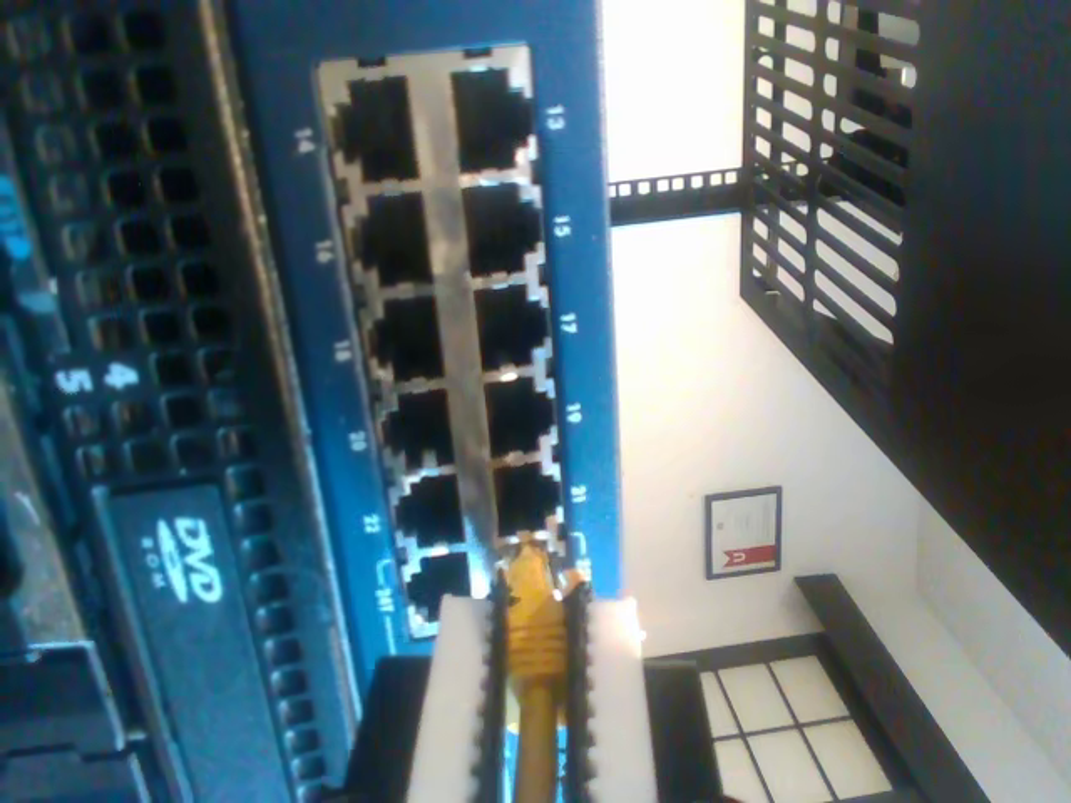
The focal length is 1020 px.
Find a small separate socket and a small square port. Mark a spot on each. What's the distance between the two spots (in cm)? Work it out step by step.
Small separate socket: at (429, 511), depth ≈ 15.4 cm
Small square port: at (492, 109), depth ≈ 12.9 cm
Offset across the image ≈ 5.5 cm
Depth offset = 15.4 - 12.9 = 2.5 cm
Total distance = √(offset across the image² + depth offset²) = √(5.5² + 2.5²) = 6.0 cm
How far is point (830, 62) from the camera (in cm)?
41.8
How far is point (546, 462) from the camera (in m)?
0.153
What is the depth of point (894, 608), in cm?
288.2
